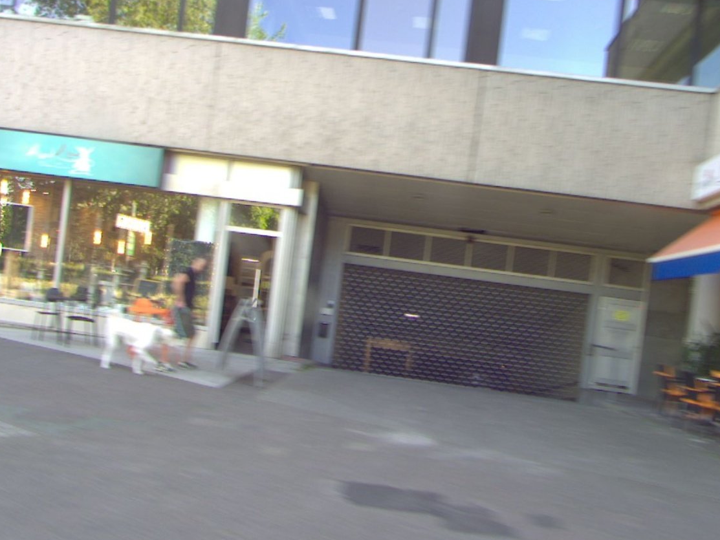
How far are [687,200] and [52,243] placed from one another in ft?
43.4

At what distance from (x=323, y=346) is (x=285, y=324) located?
2.10 meters

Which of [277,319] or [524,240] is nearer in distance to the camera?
[277,319]

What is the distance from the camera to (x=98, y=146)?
1190 cm

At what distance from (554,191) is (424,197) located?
255 centimetres

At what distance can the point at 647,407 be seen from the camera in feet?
38.3

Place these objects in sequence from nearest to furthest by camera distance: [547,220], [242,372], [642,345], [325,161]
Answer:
[242,372]
[325,161]
[547,220]
[642,345]

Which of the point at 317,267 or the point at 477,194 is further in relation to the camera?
the point at 317,267

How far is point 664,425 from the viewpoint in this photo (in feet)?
31.0

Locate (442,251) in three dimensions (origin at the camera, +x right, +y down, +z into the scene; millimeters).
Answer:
(1864, -391, 14313)

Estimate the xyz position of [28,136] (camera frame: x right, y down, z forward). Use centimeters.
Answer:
(-603, -232, 1203)

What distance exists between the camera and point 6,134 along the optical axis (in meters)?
12.1

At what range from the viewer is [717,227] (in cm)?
984

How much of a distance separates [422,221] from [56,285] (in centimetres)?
746

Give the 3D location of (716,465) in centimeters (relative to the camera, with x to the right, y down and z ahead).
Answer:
(396, 209, 685)

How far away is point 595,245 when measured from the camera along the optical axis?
13916 mm

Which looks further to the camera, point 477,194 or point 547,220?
point 547,220

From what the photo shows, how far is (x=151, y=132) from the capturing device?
38.9 feet

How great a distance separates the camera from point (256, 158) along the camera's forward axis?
11.7m

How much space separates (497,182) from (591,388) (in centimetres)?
543

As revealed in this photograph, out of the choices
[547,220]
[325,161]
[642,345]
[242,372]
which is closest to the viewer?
[242,372]

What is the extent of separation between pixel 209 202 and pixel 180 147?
42.3 inches

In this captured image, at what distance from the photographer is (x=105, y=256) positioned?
632 inches
